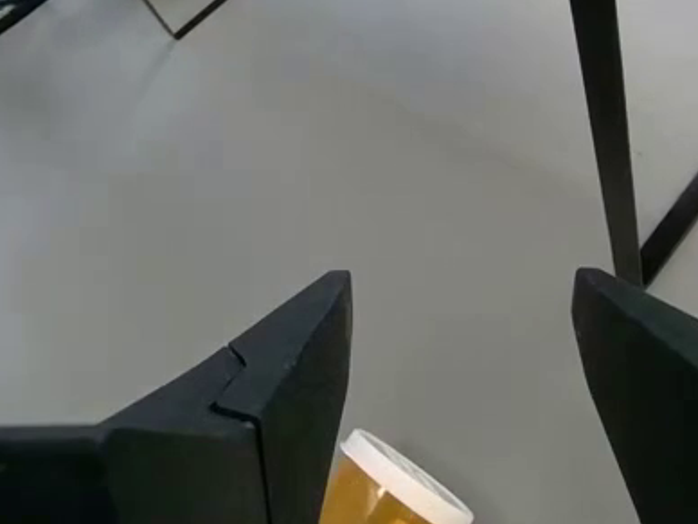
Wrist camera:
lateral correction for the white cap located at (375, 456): left
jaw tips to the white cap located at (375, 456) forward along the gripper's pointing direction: 4.3 centimetres
